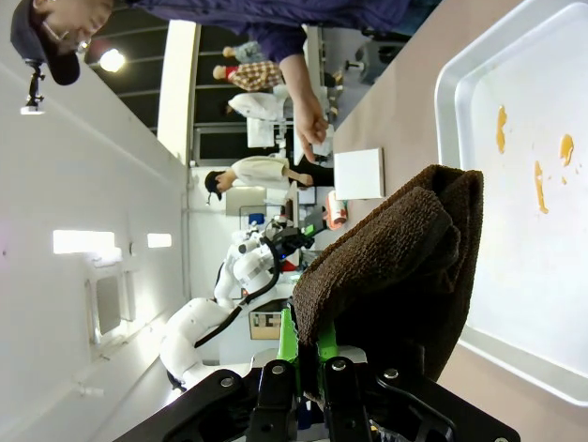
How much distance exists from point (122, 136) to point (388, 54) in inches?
108.92

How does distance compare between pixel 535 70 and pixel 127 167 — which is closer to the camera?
pixel 535 70

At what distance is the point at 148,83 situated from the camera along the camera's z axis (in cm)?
524.9

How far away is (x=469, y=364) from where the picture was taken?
38.9cm

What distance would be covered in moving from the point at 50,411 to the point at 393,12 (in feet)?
8.782

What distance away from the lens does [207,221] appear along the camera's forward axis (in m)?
5.953

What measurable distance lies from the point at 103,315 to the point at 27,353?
3.768 ft

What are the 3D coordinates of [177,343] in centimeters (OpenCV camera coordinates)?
(-34.4, 36.1, 93.0)

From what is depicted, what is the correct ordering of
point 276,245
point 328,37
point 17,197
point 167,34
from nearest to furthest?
point 276,245
point 17,197
point 328,37
point 167,34

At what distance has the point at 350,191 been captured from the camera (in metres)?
0.760

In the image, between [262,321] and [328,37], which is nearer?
[262,321]

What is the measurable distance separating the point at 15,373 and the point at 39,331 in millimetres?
386

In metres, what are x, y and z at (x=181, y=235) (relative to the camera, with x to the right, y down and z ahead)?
(-1.914, 0.235, 5.633)

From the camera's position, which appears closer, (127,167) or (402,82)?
(402,82)

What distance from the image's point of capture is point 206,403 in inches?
3.35

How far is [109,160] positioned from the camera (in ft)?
9.898

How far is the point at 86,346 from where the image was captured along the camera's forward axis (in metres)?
2.313

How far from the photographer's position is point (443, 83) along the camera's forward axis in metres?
0.413

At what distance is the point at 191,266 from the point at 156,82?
329.4 cm

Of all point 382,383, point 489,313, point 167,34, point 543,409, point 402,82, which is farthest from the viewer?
point 167,34

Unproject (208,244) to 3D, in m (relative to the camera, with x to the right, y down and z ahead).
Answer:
(-1.496, 0.408, 5.893)

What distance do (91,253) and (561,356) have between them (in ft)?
10.180

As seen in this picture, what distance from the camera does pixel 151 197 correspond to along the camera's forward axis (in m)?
4.249
